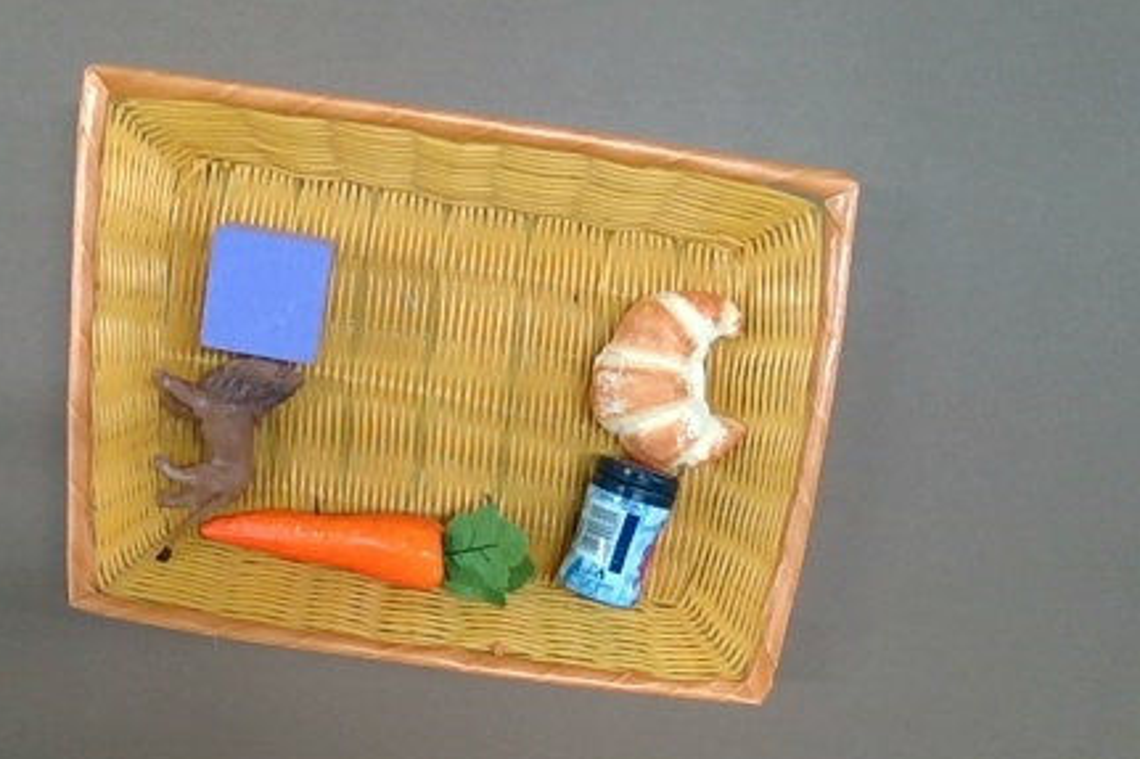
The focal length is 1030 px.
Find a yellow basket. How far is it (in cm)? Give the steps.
Location: (495, 244)
Opposite edges: (72, 338), (823, 444)
Apparent span = √((823 − 72)² + (444 − 338)²) = 758 px
Real span ≈ 39.4 cm
Distance from the camera = focal length × real span ÷ apparent span = 1030 × 39.4 ÷ 758 = 53.5 cm
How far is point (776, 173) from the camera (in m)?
0.505
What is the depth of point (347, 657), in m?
0.623
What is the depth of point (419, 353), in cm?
58.3
